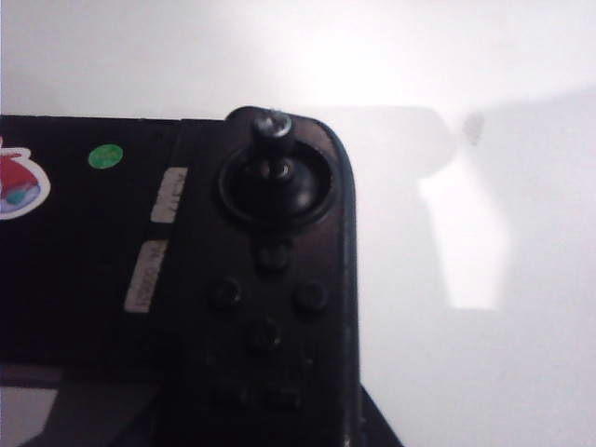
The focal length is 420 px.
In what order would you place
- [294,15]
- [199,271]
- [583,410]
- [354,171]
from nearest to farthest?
[199,271], [583,410], [354,171], [294,15]

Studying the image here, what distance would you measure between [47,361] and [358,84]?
0.488 ft

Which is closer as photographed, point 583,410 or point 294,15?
point 583,410

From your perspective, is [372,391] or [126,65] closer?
[372,391]

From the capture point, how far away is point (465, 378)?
0.387 ft

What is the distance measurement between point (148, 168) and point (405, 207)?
0.279ft

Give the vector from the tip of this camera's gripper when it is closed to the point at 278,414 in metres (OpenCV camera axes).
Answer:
(0.005, -0.003, -0.019)

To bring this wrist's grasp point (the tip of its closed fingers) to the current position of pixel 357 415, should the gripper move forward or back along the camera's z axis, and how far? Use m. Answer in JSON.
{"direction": "back", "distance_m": 0.017}

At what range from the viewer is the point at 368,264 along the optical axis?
0.137m

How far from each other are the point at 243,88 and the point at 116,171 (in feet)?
0.256

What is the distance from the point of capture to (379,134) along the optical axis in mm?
166

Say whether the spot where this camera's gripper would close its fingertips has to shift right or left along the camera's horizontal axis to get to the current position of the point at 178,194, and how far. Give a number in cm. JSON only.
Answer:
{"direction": "left", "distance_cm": 2.6}

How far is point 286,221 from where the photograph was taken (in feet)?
0.320

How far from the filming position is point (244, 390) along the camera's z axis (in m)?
0.079

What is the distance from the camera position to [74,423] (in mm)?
114

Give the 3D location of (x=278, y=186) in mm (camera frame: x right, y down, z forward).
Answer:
(-6, -8, 100)

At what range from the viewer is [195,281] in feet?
0.301

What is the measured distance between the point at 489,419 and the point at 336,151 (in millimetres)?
82

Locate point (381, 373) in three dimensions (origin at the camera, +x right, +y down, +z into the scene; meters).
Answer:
(0.022, 0.043, 0.119)

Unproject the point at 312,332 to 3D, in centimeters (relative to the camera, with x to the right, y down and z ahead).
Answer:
(0.2, 2.2, 8.4)

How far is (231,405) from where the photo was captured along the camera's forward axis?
0.078 m

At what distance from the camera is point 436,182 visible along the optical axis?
0.503 feet

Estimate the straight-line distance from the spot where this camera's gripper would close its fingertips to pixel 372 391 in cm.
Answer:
3.6

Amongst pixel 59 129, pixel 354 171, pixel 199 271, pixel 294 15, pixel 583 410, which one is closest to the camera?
pixel 199 271

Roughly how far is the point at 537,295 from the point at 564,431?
0.038m

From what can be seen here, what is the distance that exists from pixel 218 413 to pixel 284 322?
0.80 inches

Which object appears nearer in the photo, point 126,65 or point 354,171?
point 354,171
